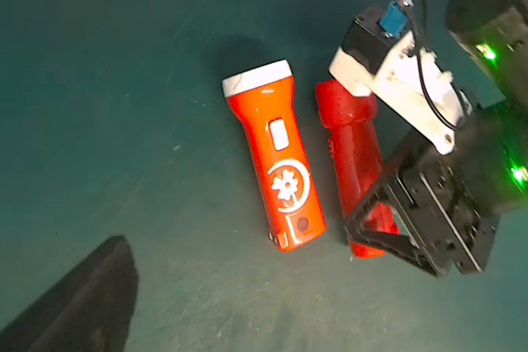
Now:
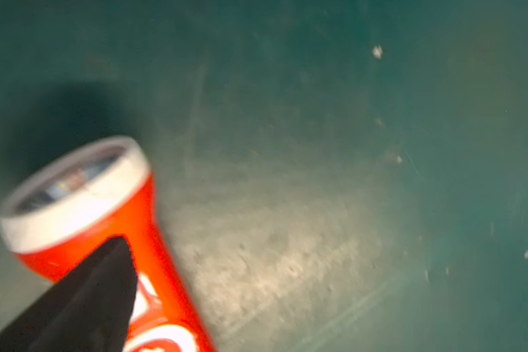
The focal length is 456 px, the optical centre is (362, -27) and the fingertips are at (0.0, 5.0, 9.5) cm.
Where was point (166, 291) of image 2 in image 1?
[295, 142]
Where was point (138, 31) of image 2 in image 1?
[275, 15]
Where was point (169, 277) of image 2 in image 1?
[296, 136]
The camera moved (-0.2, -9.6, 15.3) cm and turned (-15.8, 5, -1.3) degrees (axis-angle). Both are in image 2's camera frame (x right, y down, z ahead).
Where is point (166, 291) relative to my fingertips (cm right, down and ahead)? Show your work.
Match in image 1: (295, 142)
Lens distortion: small
Without the rotation = (295, 142) rotated by (15.8, -5, 1.3) degrees = (256, 9)
Disparity in y = 9 - 291 = -282 px
Pixels from centre = 9 - (-27) = 36 px
Depth = (focal length · move down - pixels from centre · move ahead) / disparity = (456 · (-9.6) - 36 · 15.3) / (-282) = (-4377.6 - 550.8) / (-282) = -4928.4 / (-282) = 17.5 cm
Right of the camera ≈ -7.5 cm
Down from the camera ≈ 11.4 cm
Offset = (right, down, depth) - fingertips = (-7.5, 11.4, 17.5) - (0.0, 5.0, 9.5) = (-7.5, 6.4, 8.0) cm
Would closing now pinch that exact spot? no
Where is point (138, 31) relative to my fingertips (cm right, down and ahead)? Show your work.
Match in image 1: (275, 15)
Lens distortion: small
Without the rotation = (275, 15) rotated by (15.8, -5, 1.3) degrees = (232, -115)
Disparity in y = -115 - 31 = -146 px
Pixels from centre = -115 - (-27) = -88 px
Depth = (focal length · move down - pixels from centre · move ahead) / disparity = (456 · (-9.6) - (-88) · 15.3) / (-146) = (-4377.6 - (-1346.4)) / (-146) = -3031.2 / (-146) = 20.8 cm
Right of the camera = (x - centre x) · depth / focal length = (138 - 362) · 20.8 / 456 = -10.2 cm
Down from the camera = (y - centre y) · depth / focal length = (31 - (-27)) · 20.8 / 456 = 2.6 cm
Offset = (right, down, depth) - fingertips = (-10.2, 2.6, 20.8) - (0.0, 5.0, 9.5) = (-10.2, -2.4, 11.3) cm
Would closing now pinch that exact spot? no
